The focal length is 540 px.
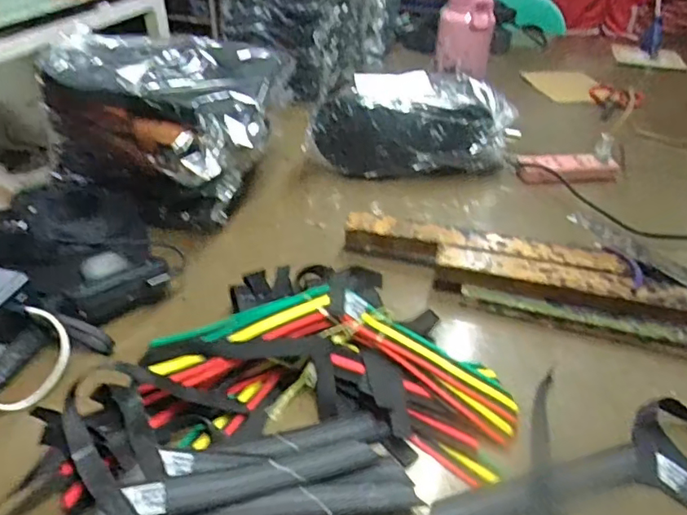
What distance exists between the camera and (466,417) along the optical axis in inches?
18.66

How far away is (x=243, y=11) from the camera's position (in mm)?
1071

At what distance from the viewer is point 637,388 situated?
20.87 inches

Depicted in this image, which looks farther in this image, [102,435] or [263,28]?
[263,28]

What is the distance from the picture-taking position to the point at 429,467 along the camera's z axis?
1.478 ft

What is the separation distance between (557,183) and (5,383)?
727 millimetres

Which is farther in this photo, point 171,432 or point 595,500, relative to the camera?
point 171,432

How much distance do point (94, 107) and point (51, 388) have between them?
1.051 ft

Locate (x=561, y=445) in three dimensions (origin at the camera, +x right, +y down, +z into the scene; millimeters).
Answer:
(187, 162, 467)

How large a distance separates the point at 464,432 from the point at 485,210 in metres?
0.43

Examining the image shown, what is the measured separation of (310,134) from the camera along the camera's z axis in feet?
2.55

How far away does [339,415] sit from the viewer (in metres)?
0.49

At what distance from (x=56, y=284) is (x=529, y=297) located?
49.4 centimetres

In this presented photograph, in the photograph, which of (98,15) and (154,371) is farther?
(98,15)

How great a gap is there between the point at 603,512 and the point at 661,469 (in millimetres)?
71

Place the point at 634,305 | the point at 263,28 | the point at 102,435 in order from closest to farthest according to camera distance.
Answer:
the point at 102,435
the point at 634,305
the point at 263,28

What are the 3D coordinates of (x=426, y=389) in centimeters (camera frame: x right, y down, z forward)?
(7.4, 11.8, 48.5)

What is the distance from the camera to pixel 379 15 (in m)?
1.22

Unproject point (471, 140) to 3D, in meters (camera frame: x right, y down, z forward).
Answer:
(0.186, -0.170, 0.788)

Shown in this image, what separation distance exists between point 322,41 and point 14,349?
737 millimetres

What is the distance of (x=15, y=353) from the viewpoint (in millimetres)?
533

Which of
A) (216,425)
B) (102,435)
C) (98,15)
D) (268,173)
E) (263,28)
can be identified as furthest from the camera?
(98,15)

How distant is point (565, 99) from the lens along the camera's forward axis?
1108 millimetres
